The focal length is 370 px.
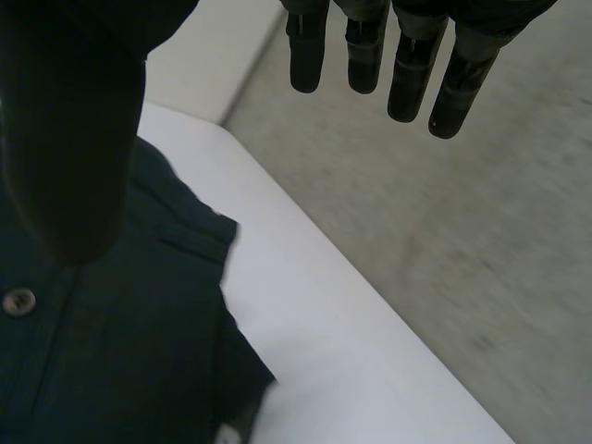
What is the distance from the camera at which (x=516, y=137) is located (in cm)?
54.8

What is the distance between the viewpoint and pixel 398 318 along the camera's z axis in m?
0.633

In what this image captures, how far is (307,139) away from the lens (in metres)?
0.798

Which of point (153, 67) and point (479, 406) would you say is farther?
point (153, 67)

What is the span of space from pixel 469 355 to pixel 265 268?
350mm

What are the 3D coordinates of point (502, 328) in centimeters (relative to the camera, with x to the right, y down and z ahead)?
(31.6, 16.6, 54.5)

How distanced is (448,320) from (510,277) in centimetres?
11.8

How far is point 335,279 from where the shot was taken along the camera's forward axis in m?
0.631

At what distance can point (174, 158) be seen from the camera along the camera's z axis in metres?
0.691

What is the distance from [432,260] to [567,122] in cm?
27.7

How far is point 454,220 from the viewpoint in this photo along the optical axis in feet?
1.960

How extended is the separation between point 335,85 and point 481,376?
0.597 m

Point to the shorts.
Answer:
[103, 334]

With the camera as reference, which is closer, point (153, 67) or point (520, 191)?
point (520, 191)

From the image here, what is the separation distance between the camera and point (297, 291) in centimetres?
54.9

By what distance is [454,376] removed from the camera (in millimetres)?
580

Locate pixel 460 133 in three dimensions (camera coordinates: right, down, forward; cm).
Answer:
(27.6, -14.1, 59.9)
